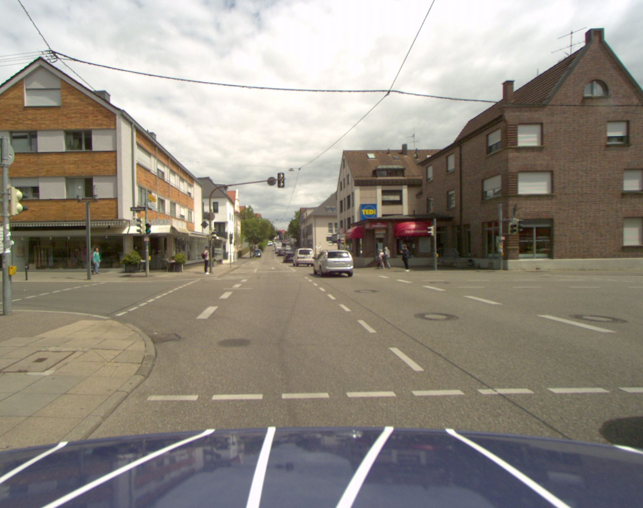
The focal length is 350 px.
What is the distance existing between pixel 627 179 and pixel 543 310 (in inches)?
798

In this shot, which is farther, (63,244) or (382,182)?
(382,182)

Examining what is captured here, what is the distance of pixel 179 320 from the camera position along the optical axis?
785 centimetres

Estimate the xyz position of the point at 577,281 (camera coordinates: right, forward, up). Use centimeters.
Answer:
(1142, 1774, -125)

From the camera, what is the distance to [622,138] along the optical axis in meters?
24.3

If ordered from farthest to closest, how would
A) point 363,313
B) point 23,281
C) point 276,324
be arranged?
point 23,281
point 363,313
point 276,324

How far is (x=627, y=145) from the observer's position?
24019 mm

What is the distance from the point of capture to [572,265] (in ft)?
77.4

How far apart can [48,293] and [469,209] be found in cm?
2664

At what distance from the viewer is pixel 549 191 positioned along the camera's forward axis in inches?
928

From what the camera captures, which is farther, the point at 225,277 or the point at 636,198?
the point at 636,198

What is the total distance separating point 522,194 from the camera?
23.4m

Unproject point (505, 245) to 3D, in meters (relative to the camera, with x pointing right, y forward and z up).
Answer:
(11.12, 23.53, 0.51)

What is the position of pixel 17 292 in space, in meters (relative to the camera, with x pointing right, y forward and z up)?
(-11.48, 11.57, -1.47)

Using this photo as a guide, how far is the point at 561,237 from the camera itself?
2355 cm

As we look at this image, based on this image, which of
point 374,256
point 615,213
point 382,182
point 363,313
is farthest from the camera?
point 382,182

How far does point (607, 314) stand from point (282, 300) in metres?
8.12

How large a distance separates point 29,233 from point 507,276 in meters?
28.1

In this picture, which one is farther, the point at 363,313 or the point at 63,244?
the point at 63,244

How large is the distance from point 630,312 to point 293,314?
8.30 m

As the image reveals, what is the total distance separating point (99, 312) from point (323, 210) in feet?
192

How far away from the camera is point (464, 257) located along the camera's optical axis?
28.3 meters

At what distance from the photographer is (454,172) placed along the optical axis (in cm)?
2948
